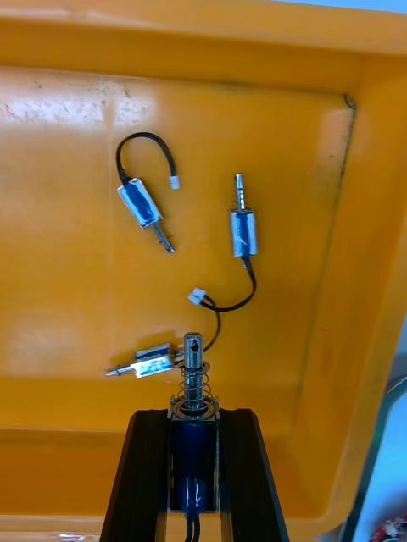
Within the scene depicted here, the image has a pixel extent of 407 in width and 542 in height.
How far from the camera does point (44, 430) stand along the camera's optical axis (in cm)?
27.4

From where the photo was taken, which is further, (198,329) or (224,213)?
(198,329)

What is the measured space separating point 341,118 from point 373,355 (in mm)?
145

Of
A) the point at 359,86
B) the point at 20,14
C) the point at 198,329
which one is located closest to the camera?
the point at 20,14

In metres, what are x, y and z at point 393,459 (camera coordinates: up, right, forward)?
(-0.173, 0.174, 0.289)

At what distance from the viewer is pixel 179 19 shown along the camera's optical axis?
137 millimetres

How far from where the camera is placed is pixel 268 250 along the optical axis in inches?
9.17

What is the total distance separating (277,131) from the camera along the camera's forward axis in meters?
0.21

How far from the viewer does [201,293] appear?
9.21 inches

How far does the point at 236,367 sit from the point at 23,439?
0.602 ft

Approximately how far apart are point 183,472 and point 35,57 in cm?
21.3

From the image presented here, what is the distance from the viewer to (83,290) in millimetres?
238

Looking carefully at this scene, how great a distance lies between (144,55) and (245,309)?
0.567 feet

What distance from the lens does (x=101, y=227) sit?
0.23 m

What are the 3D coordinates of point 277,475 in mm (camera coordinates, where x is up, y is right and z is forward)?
(-163, 63, 253)

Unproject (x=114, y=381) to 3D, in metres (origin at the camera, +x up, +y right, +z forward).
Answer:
(-0.094, -0.064, 0.262)

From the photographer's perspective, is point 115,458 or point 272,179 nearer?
point 272,179

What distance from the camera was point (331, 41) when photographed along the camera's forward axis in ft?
0.47

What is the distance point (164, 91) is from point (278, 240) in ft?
0.40

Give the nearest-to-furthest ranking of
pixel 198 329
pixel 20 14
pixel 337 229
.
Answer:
pixel 20 14
pixel 337 229
pixel 198 329

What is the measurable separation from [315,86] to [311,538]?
300mm

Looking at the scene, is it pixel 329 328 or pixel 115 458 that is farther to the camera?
pixel 115 458

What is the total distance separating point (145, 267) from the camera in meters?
0.23
